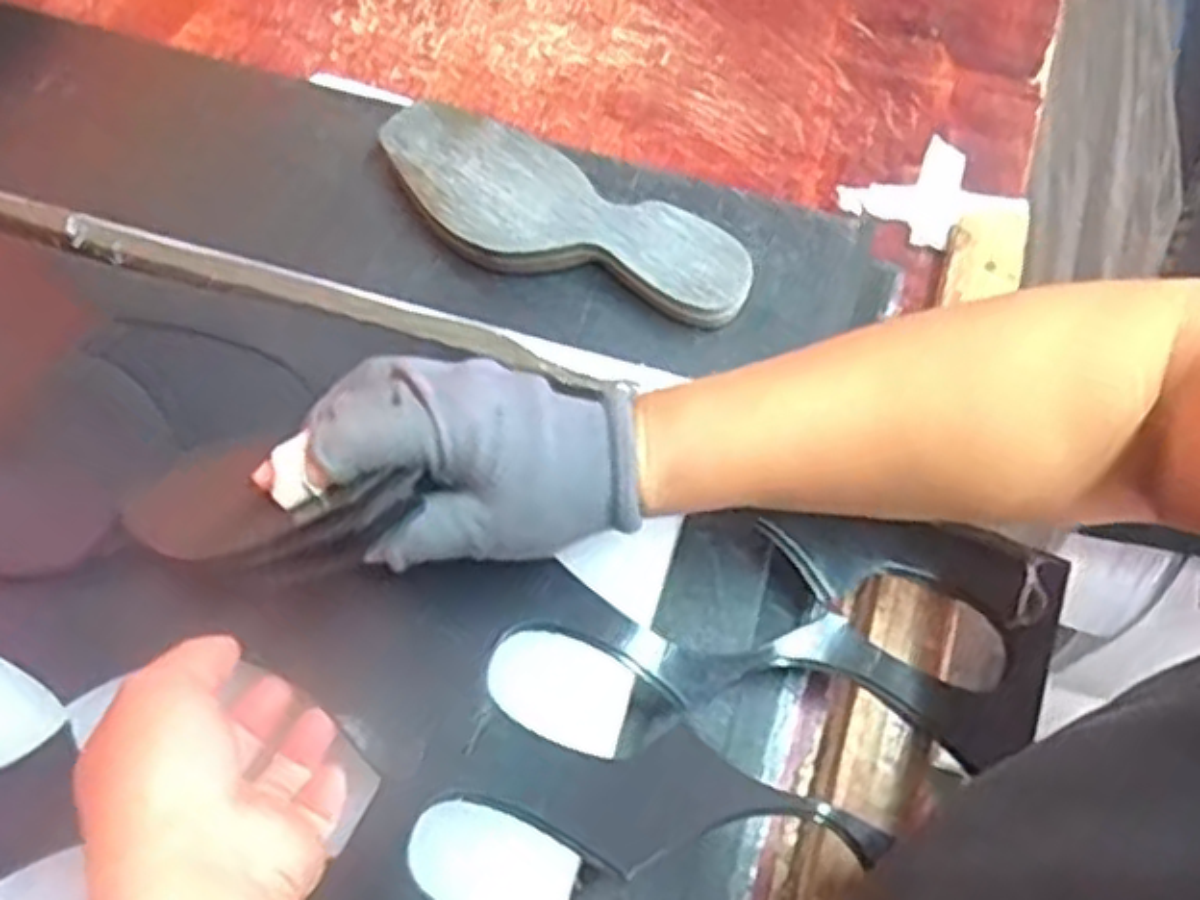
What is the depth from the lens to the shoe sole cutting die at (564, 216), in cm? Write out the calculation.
Edges: (378, 132), (742, 309)
True span across the view ≈ 19.5 cm
Span in the image = √((742 - 378)² + (309 - 132)²) = 405 px
Focal length ≈ 1120 px
Depth = focal length · true span / span in the image = 1120 · 19.5 / 405 = 53.9 cm
